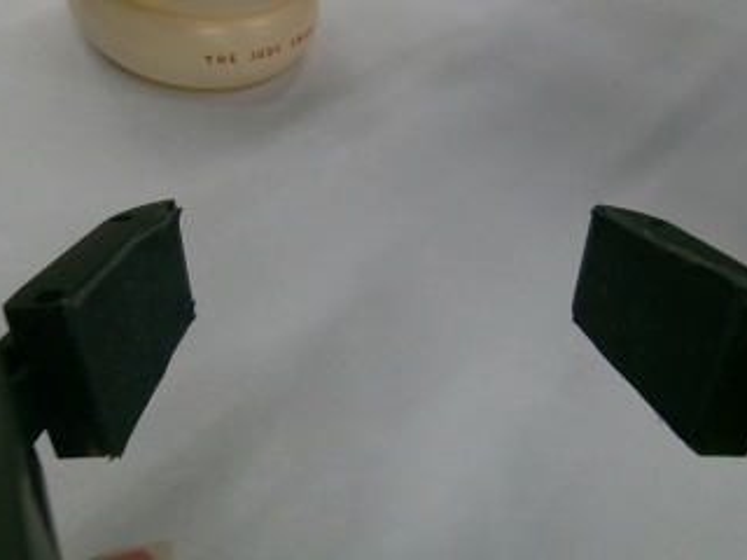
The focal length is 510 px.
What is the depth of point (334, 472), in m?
0.139
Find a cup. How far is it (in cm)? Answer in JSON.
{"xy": [192, 40], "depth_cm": 18.7}
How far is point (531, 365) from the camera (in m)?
0.171
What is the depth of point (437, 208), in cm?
20.2
